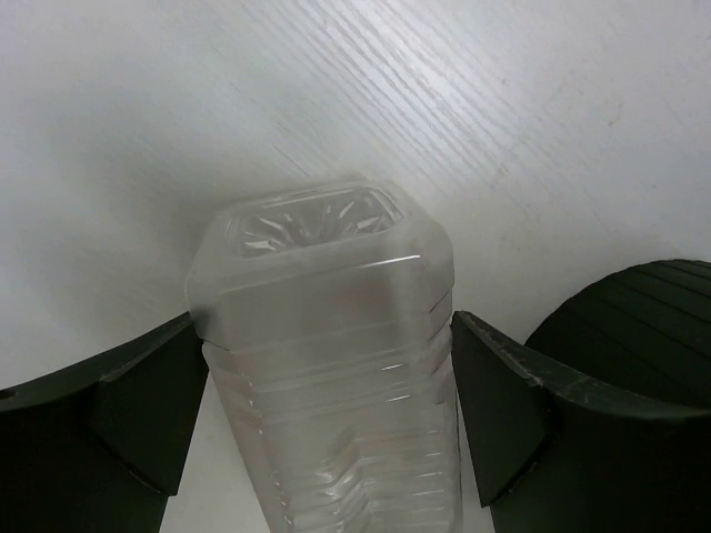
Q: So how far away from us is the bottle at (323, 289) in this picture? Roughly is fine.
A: Approx. 125 mm.
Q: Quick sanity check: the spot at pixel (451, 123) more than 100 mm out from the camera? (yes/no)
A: Yes.
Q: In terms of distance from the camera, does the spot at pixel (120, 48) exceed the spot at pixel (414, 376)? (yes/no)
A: Yes.
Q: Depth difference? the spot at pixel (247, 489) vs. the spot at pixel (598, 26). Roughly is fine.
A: Approx. 64 mm.
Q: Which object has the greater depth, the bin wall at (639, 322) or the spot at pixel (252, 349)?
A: The bin wall at (639, 322).
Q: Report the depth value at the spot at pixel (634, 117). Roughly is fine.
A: Approx. 206 mm.
